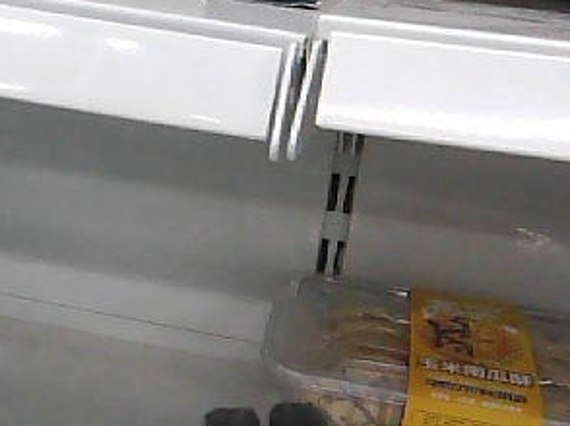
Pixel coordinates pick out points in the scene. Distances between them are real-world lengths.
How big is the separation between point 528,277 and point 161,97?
1.412 ft

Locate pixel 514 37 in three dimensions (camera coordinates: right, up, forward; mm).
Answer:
(65, 50, 279)

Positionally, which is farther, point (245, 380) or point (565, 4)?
point (245, 380)

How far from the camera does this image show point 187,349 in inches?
28.35

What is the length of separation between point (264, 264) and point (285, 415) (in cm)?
58.4

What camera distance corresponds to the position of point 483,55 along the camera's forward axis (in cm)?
27.4

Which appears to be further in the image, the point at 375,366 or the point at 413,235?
the point at 413,235

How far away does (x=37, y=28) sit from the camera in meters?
0.299

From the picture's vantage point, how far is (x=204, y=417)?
643 mm

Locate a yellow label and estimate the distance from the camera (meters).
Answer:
(474, 407), 0.520 meters

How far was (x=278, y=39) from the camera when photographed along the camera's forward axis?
0.295 meters

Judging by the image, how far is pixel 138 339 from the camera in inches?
28.49

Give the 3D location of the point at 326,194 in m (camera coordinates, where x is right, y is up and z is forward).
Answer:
(0.029, 0.013, 0.672)

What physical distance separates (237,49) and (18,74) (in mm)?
70

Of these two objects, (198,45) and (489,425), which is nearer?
(198,45)

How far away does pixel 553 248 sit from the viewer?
0.658m

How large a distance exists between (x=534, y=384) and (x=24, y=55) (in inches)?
14.10

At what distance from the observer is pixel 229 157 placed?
0.675 m
